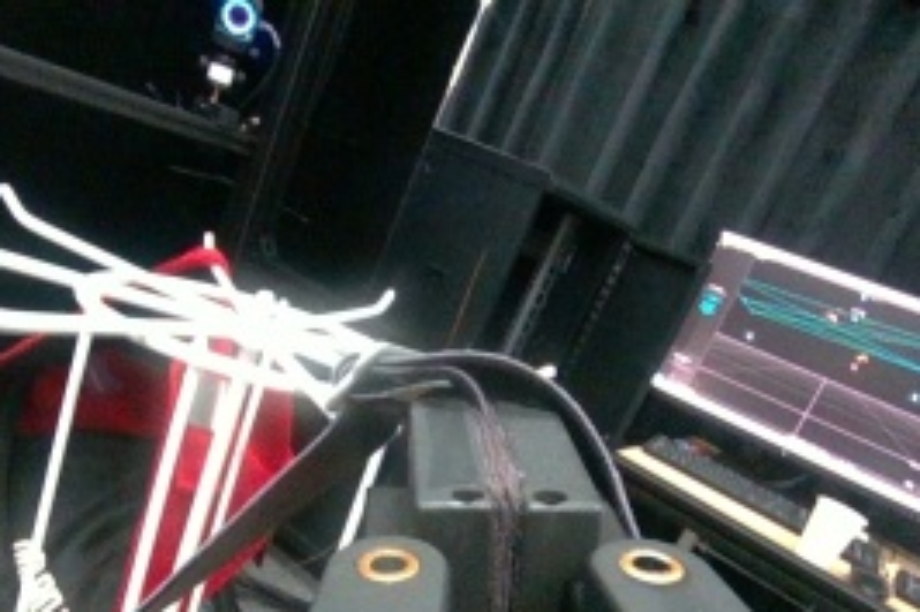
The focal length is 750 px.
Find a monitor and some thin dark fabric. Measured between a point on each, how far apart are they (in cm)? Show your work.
Monitor: at (876, 382), depth ≈ 136.2 cm
Thin dark fabric: at (887, 133), depth ≈ 169.8 cm
Difference in the image plane ≈ 62.9 cm
Depth difference = 169.8 − 136.2 = 33.6 cm
Distance = √(difference in the image plane² + depth difference²) = √(62.9² + 33.6²) = 71.3 cm
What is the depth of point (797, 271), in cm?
143.5
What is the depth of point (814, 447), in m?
1.421
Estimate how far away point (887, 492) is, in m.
1.353
